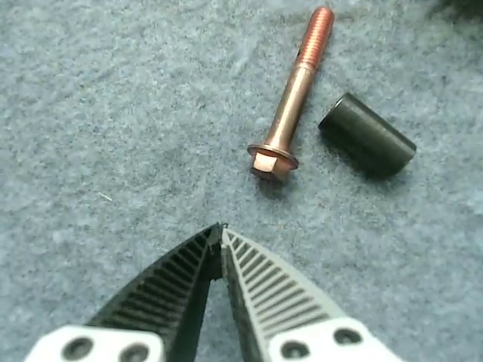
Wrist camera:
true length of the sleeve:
34 mm.
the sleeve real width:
19 mm.
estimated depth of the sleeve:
127 mm.
